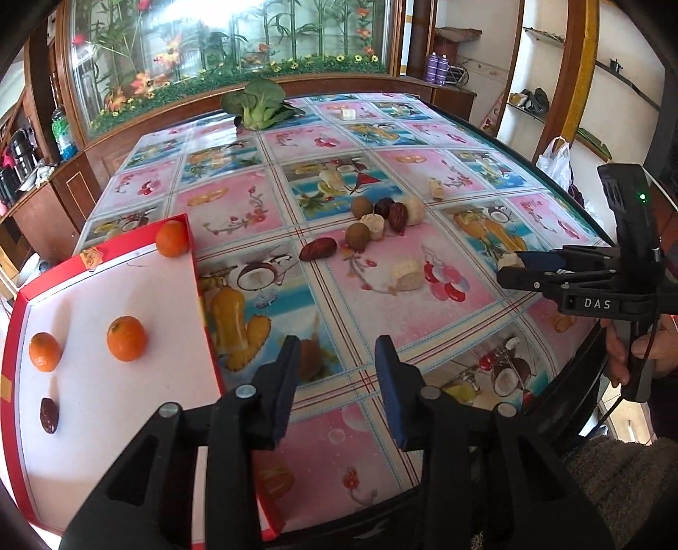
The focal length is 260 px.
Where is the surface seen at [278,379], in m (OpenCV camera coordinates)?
(-0.020, 0.035, 0.086)

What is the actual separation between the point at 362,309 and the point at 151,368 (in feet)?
0.525

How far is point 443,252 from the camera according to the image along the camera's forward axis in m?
0.229

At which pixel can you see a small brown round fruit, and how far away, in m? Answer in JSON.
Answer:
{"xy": [311, 358], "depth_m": 0.163}

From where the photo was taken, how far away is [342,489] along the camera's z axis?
0.110 metres

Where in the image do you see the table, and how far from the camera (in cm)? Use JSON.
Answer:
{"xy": [339, 435], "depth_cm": 13.1}

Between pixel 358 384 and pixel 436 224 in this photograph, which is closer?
pixel 358 384

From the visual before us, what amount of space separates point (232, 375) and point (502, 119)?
1.622 m

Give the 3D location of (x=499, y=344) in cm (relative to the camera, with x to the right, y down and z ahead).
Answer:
(12.5, 5.0, 16.6)

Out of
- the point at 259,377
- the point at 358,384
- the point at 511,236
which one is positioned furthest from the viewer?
the point at 511,236

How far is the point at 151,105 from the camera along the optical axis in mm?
810

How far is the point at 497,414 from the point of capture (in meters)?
0.061

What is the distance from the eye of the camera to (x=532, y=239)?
253 mm

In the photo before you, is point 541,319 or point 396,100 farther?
point 396,100

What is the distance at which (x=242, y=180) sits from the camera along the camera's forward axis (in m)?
0.299

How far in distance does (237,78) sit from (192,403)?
55.50 inches

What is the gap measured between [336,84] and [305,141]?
1.103 metres

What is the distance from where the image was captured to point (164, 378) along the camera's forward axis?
0.138 m

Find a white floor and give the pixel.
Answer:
(106,380)

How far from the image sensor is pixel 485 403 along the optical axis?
0.453 ft
